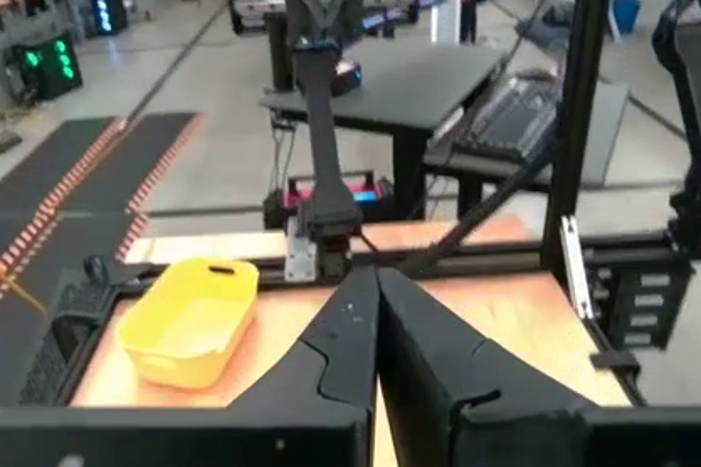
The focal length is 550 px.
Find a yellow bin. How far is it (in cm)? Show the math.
Pixel: (182, 326)
Edges: (153, 380), (221, 258)
Apparent size = sqrt((221 - 153)^2 + (380 - 258)^2) = 140 px
Actual size ≈ 21.0 cm
Depth = focal length * actual size / apparent size = 550 * 21.0 / 140 = 82.5 cm
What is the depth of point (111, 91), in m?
4.457
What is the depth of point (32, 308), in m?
2.163
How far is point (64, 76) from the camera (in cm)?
446.2
